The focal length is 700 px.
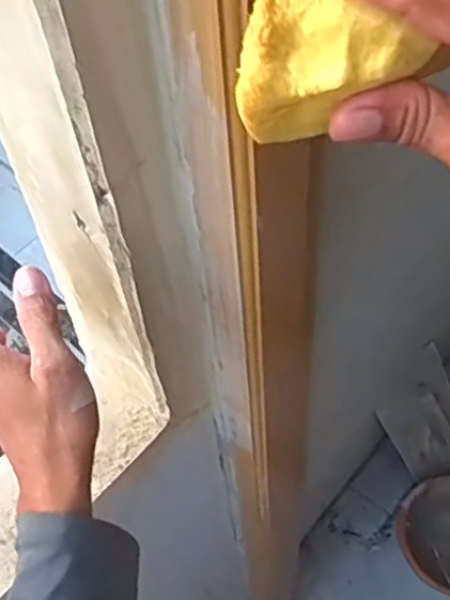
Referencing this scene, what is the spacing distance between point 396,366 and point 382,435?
16.5 centimetres

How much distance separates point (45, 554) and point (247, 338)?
24.9cm

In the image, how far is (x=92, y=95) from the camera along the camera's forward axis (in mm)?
378

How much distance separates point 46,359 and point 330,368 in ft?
4.088

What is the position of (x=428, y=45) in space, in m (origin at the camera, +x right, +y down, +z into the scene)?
(0.071, -0.088, 0.253)

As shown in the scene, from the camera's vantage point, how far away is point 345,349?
5.222 ft

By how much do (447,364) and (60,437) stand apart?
1.364 meters

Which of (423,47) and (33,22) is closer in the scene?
(423,47)

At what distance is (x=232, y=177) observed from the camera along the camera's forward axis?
434mm

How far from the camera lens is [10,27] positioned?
0.371 metres

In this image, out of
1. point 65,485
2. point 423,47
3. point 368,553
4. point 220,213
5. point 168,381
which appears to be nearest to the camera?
point 423,47

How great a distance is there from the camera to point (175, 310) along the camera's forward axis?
56.3cm

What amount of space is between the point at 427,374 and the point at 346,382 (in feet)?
0.602

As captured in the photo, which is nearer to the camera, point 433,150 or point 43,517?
point 433,150

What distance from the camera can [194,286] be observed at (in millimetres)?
557

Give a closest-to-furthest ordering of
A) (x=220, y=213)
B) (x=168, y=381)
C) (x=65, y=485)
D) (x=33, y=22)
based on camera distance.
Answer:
(x=33, y=22) < (x=65, y=485) < (x=220, y=213) < (x=168, y=381)

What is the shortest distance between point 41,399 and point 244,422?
12.79 inches

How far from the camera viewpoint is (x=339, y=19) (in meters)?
0.251

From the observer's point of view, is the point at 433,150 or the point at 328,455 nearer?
the point at 433,150

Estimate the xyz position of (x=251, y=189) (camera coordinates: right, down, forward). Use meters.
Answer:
(0.017, -0.068, 0.441)

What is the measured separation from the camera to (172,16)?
0.375 meters

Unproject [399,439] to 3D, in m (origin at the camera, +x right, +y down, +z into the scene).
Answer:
(0.374, 0.299, 1.492)

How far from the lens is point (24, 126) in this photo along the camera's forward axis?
439mm
